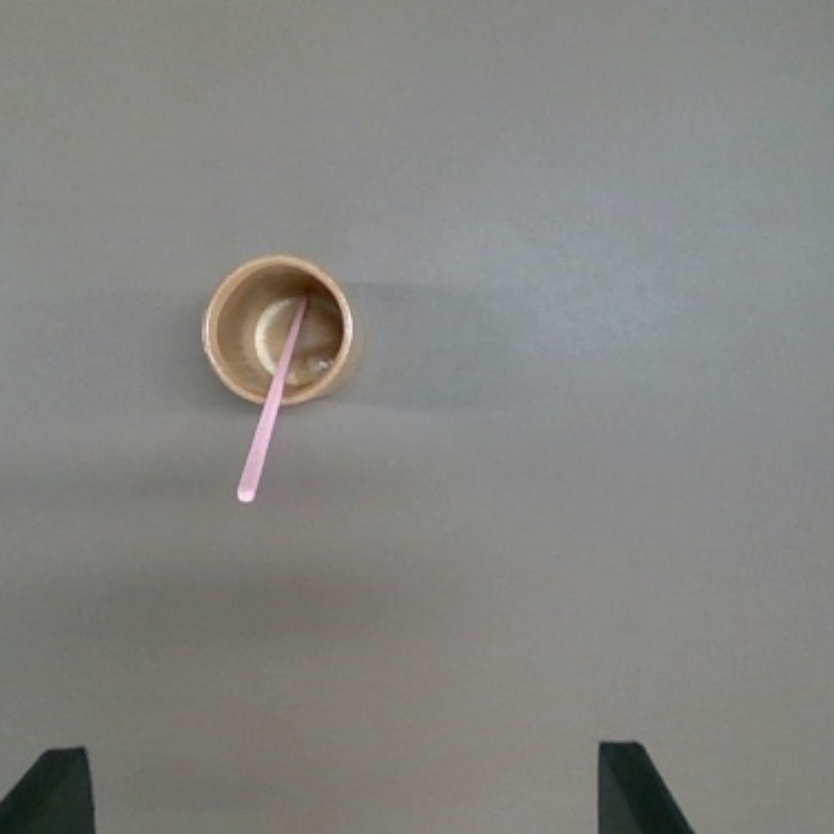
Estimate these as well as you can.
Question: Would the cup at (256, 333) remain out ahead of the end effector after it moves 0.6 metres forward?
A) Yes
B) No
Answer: B

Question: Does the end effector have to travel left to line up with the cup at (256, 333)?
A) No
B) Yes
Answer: B

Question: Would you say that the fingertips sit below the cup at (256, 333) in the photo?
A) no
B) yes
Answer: B

